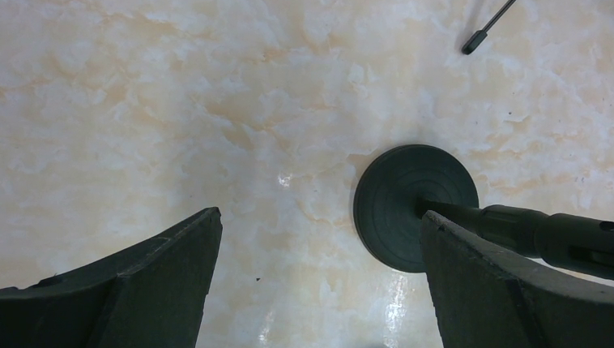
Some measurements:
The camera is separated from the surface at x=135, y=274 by 84 millimeters.
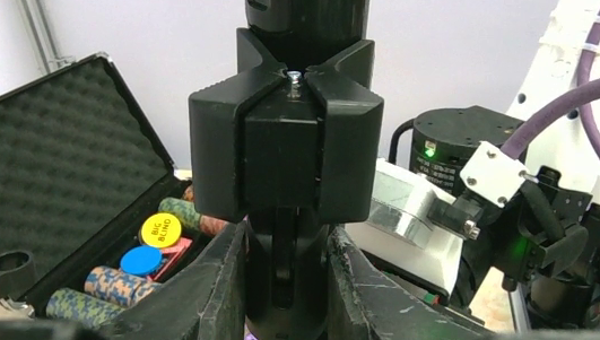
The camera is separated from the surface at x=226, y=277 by 100 millimeters.
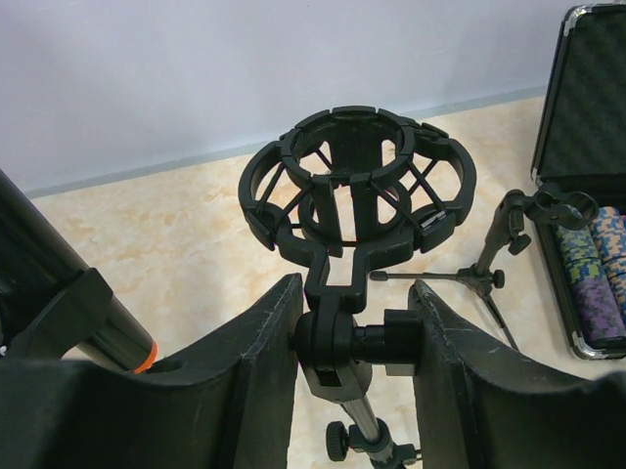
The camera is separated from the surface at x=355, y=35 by 559 millimeters.
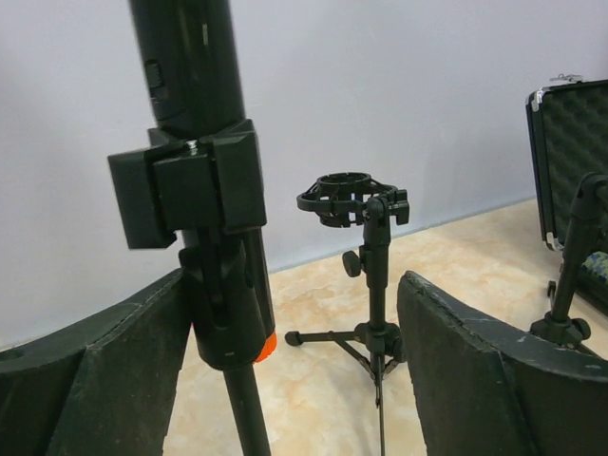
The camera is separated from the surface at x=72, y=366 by 70 millimeters.
